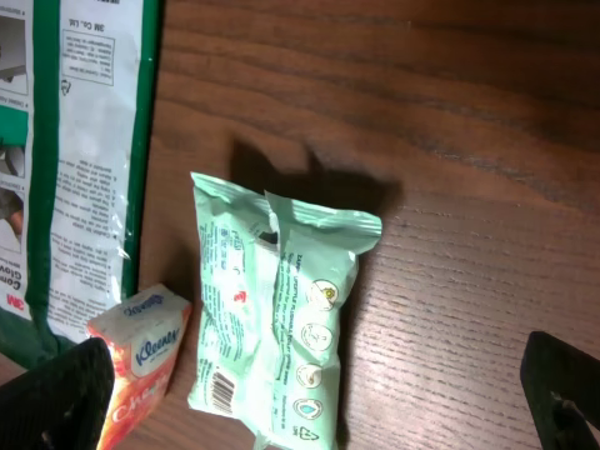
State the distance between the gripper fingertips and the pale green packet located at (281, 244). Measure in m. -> around 0.067 m
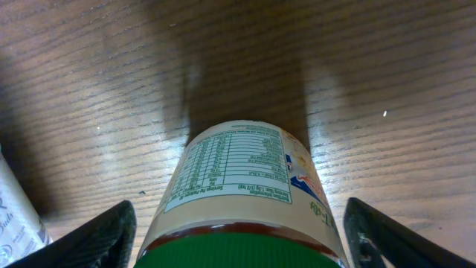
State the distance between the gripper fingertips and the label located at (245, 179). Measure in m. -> around 0.030 m
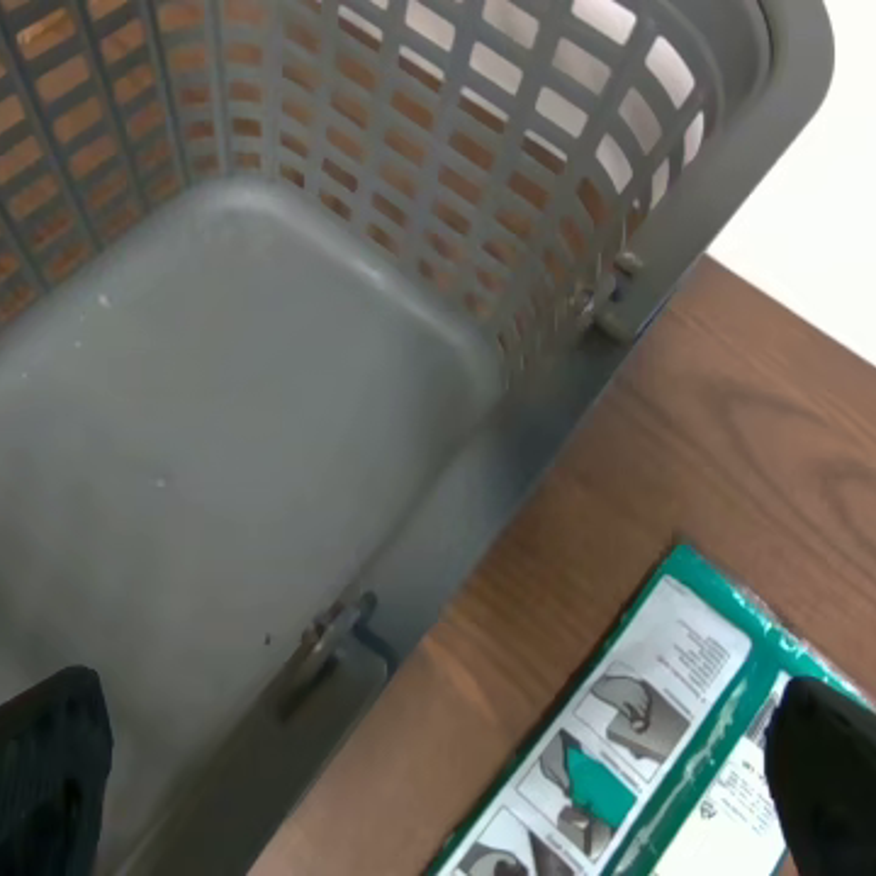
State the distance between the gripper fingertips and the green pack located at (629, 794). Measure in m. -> around 0.343 m
